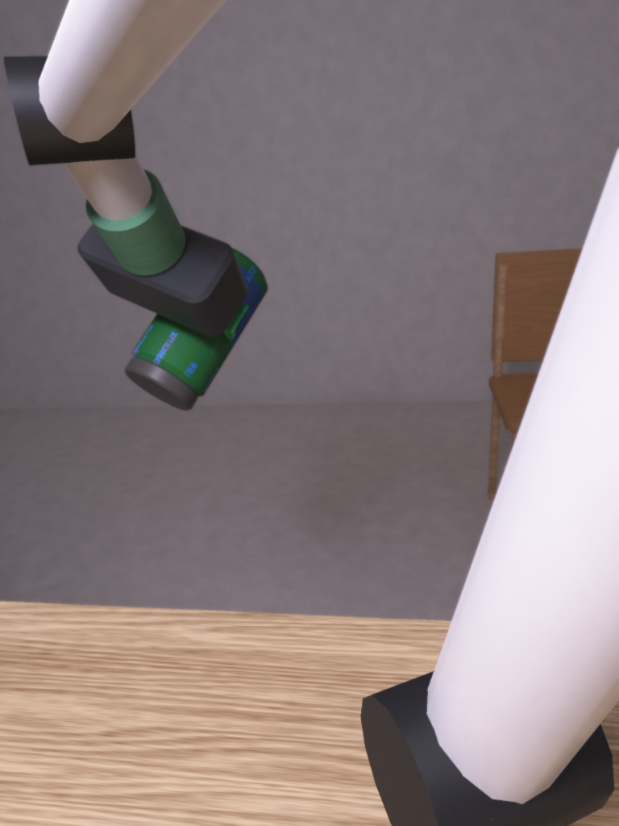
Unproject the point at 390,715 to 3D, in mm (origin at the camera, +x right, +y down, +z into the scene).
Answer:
(25, 92, 182)

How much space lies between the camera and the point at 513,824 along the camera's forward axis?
0.559 feet

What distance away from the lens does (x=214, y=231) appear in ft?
9.279

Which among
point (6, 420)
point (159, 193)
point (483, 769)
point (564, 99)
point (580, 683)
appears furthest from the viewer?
point (6, 420)

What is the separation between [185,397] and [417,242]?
2386mm

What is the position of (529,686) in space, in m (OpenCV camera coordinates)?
(0.048, 0.060, 0.132)

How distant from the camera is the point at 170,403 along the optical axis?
1.910ft

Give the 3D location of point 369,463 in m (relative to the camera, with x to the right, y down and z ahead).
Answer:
(0.245, 0.206, 2.445)

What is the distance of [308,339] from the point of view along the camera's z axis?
2.972 metres

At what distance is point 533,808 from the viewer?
0.565ft

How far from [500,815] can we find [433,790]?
0.022m

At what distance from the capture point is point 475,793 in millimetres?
168

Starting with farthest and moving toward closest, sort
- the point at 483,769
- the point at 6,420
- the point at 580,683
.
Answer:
the point at 6,420 > the point at 483,769 > the point at 580,683

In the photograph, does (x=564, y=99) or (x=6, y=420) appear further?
(x=6, y=420)

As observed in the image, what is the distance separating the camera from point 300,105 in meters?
2.569

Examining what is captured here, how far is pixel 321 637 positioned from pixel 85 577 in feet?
5.502

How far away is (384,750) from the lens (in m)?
0.194

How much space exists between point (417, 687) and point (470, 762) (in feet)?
0.106

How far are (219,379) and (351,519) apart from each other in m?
1.333

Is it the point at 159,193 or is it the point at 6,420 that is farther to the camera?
the point at 6,420

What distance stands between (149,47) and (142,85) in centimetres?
4.3

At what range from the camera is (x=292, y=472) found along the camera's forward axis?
242.4 cm
